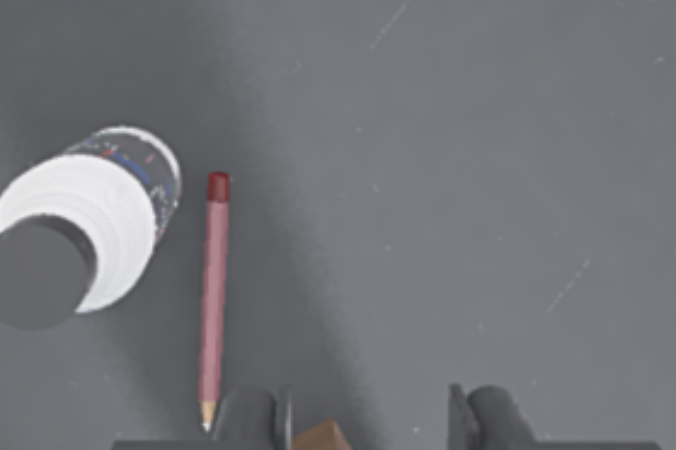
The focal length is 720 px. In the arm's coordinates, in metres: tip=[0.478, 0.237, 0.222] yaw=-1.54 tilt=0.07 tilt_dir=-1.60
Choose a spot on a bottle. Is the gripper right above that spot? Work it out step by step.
Bottle: at (78, 228)
Going straight down, the gripper lands at: (304, 192)
Error right in the image ≈ -0.072 m
Error up in the image ≈ 0.016 m (measured in the arm's xy plane; from this camera angle, the point appears below the landing spot)
Image right, in the arm's axes = (cos(yaw), sin(yaw)) = (cos(-1.54), sin(-1.54)) = (0.031, -1.000)
Image up, in the arm's axes = (-sin(yaw), cos(yaw)) = (1.000, 0.031)
Move = error right · image right + error up · image up = -0.072 · (0.031, -1.000) + 0.016 · (1.000, 0.031) = (0.014, 0.072) m
Target = tip + move = (0.478, 0.237) + (0.014, 0.072) = (0.492, 0.309) m
Length of the move = √(0.014² + 0.072²) = 0.073 m
Lined up (within 0.02 m)? 0.073 ≥ 0.02, so no
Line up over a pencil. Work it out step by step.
Pencil: at (214, 291)
Going straight down, the gripper lands at: (304, 192)
Error right in the image ≈ -0.042 m
Error up in the image ≈ -0.044 m
Image right, in the arm's axes = (cos(yaw), sin(yaw)) = (cos(-1.54), sin(-1.54)) = (0.031, -1.000)
Image up, in the arm's axes = (-sin(yaw), cos(yaw)) = (1.000, 0.031)
Move = error right · image right + error up · image up = -0.042 · (0.031, -1.000) + (-0.044) · (1.000, 0.031) = (-0.045, 0.041) m
Target = tip + move = (0.478, 0.237) + (-0.045, 0.041) = (0.433, 0.278) m
Length of the move = √((-0.045)² + 0.041²) = 0.061 m
Lined up before moving (within 0.02 m)? 0.061 ≥ 0.02, so no
